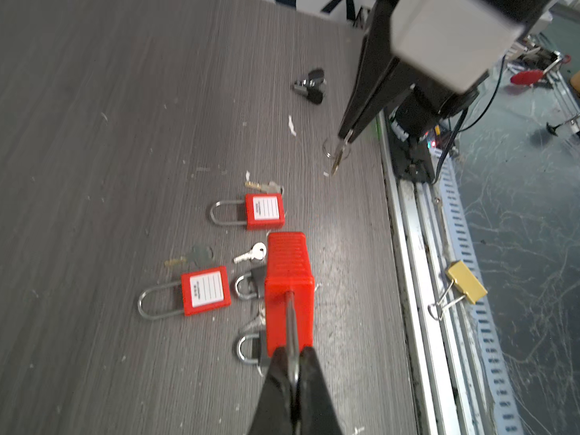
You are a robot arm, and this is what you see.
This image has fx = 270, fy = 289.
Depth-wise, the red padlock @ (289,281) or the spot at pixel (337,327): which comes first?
the red padlock @ (289,281)
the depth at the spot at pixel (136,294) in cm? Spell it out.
twenty-seven centimetres
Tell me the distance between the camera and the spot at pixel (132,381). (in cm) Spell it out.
twenty-five centimetres
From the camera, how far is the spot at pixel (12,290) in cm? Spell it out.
twenty-five centimetres
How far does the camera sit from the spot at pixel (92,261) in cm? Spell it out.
twenty-seven centimetres
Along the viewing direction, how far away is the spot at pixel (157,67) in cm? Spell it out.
thirty-nine centimetres
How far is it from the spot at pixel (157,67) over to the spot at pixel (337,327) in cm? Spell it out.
forty-two centimetres
